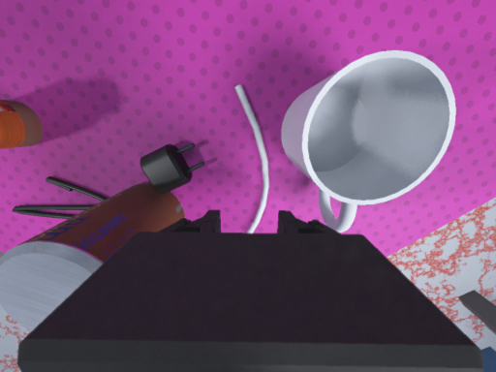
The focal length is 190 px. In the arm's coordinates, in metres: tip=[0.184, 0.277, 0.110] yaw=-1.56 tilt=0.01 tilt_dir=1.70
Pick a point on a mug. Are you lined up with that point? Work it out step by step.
Mug: at (370, 131)
Going straight down, the gripper lands at: (249, 195)
Offset right in the picture ≈ 0.110 m
Offset up in the picture ≈ 0.067 m
Picture right, in the arm's axes = (cos(yaw), sin(yaw)) = (cos(-1.56), sin(-1.56)) = (0.011, -1.000)
Picture up, in the arm's axes = (-sin(yaw), cos(yaw)) = (1.000, 0.011)
Move = offset right · picture right + offset up · picture up = 0.110 · (0.011, -1.000) + 0.067 · (1.000, 0.011) = (0.068, -0.109) m
Goal = tip + move = (0.184, 0.277) + (0.068, -0.109) = (0.252, 0.168) m
Distance to move = √(0.068² + (-0.109)²) = 0.128 m
Lined up (within 0.02 m)? 0.128 ≥ 0.02, so no
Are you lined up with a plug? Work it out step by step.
Plug: at (168, 168)
Going straight down, the gripper lands at: (249, 195)
Offset right in the picture ≈ -0.073 m
Offset up in the picture ≈ 0.036 m
Picture right, in the arm's axes = (cos(yaw), sin(yaw)) = (cos(-1.56), sin(-1.56)) = (0.011, -1.000)
Picture up, in the arm's axes = (-sin(yaw), cos(yaw)) = (1.000, 0.011)
Move = offset right · picture right + offset up · picture up = -0.073 · (0.011, -1.000) + 0.036 · (1.000, 0.011) = (0.035, 0.073) m
Goal = tip + move = (0.184, 0.277) + (0.035, 0.073) = (0.219, 0.350) m
Distance to move = √(0.035² + 0.073²) = 0.081 m
Lined up (within 0.02 m)? 0.081 ≥ 0.02, so no
